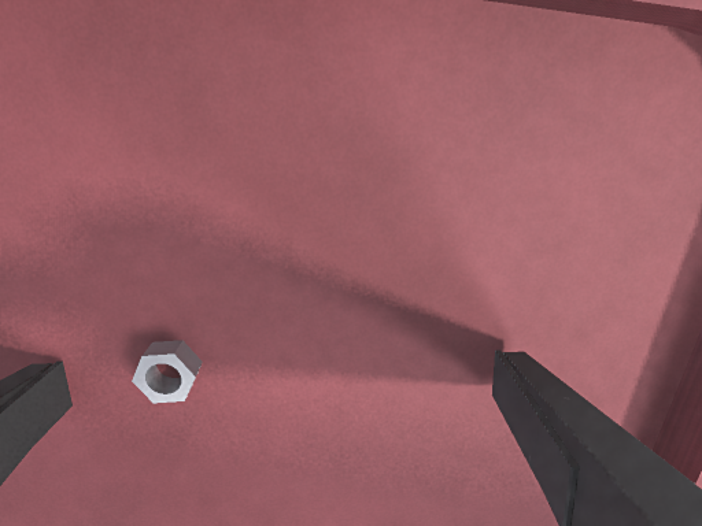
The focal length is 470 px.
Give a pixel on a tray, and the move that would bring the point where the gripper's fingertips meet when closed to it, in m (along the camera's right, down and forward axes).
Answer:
[343, 248], offset (0.015, -0.032, -0.008)

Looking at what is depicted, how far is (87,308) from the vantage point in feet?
0.36

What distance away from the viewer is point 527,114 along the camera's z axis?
0.10 meters

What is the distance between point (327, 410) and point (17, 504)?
91mm

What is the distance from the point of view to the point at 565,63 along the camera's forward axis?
0.314 ft

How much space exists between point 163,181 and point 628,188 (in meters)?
0.10

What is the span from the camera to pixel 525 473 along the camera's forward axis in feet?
0.43

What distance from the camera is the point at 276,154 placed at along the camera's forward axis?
0.10 m

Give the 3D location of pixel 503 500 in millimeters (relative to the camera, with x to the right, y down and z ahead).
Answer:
(43, 68, 134)

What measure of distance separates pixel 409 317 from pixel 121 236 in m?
0.07

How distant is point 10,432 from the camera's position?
96 millimetres

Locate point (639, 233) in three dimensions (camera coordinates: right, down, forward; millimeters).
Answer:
(66, -7, 108)

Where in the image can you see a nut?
[162, 382]

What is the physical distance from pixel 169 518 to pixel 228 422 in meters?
0.04

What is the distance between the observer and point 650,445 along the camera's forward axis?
5.08 inches

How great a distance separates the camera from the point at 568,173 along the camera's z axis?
10.3 cm
